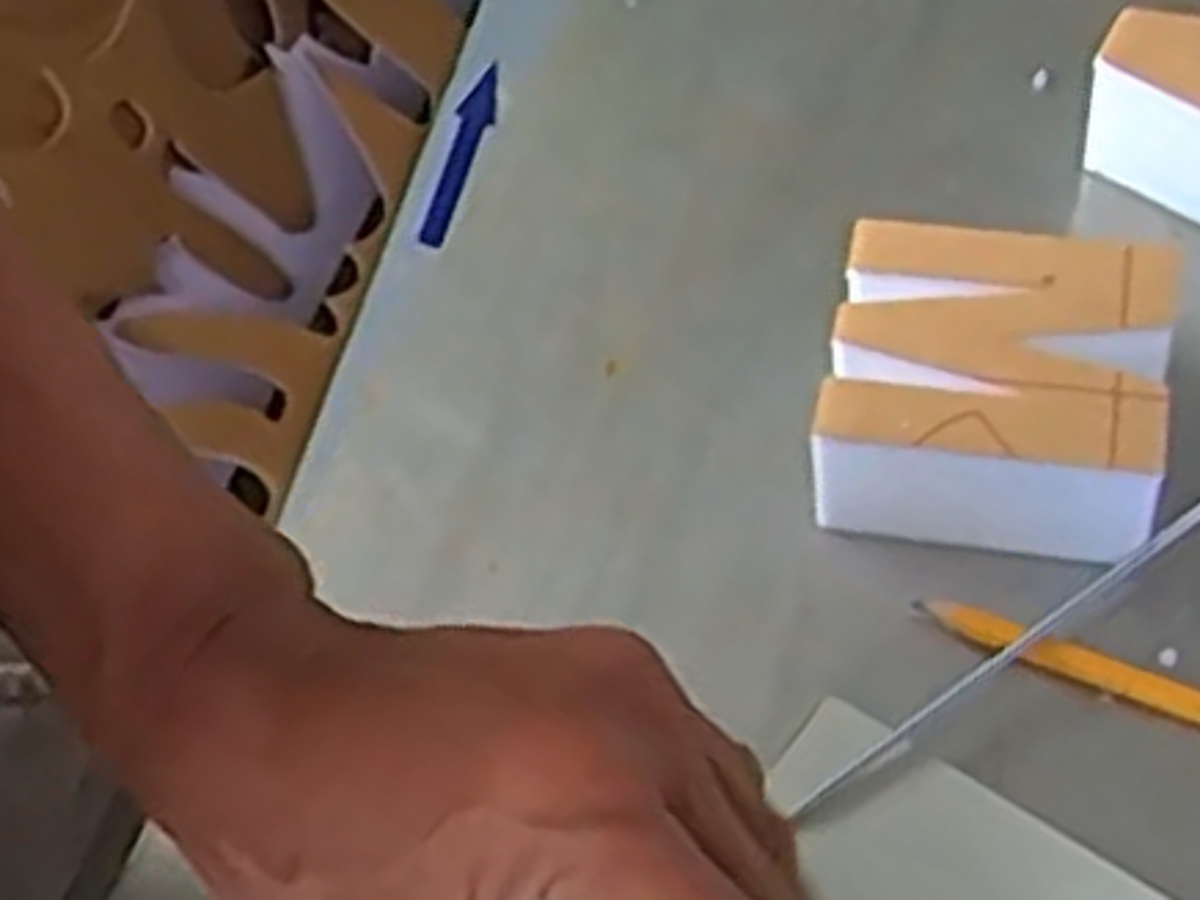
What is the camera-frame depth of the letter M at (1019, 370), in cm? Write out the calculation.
Edge pixels: (815, 400), (1170, 400)
Real size across the view ≈ 9.1 cm
Apparent size = 1170 − 815 = 355 px
Focal length ≈ 1750 px
Distance from the camera = focal length × real size / apparent size = 1750 × 9.1 / 355 = 44.9 cm
